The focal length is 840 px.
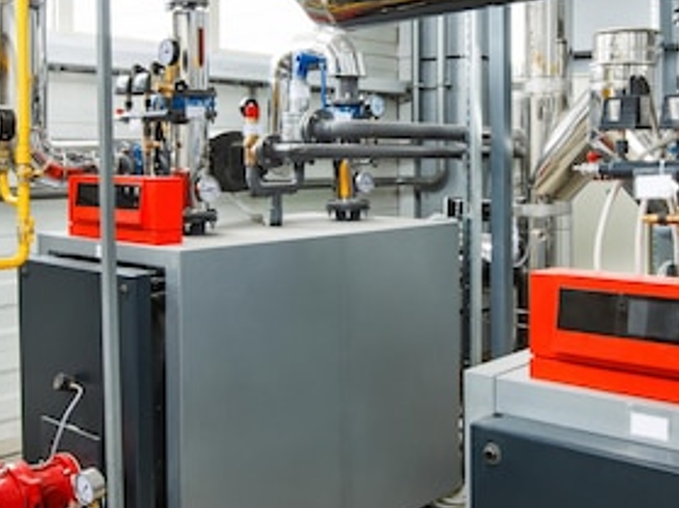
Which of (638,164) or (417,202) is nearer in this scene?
(638,164)

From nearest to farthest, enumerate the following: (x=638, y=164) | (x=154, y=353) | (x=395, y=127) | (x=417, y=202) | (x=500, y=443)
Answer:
1. (x=500, y=443)
2. (x=638, y=164)
3. (x=154, y=353)
4. (x=395, y=127)
5. (x=417, y=202)

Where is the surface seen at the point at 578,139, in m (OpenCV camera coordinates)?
(0.93, -0.44, 3.18)

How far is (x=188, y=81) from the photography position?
2550 mm

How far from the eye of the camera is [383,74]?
16.5ft

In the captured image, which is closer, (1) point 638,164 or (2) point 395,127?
(1) point 638,164

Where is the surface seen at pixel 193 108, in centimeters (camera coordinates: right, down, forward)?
(-43, -44, 252)

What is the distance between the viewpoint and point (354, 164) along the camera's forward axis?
3.18 metres

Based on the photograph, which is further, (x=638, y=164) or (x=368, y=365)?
(x=368, y=365)

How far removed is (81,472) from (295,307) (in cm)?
66

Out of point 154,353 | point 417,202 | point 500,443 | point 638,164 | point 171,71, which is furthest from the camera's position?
point 417,202

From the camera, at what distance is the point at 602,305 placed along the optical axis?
119 cm

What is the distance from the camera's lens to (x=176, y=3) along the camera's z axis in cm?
256

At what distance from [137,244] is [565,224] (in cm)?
254

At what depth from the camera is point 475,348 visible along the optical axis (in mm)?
2822

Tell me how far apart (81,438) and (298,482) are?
0.58 m

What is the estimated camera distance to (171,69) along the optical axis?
2484 mm

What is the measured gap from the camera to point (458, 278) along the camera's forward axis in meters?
2.83

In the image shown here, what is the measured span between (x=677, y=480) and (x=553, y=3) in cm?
277

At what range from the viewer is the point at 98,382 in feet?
7.11

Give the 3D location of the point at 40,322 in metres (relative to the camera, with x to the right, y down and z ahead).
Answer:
(-0.80, 0.17, 2.38)

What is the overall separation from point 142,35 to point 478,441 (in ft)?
10.4

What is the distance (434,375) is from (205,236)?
0.90m
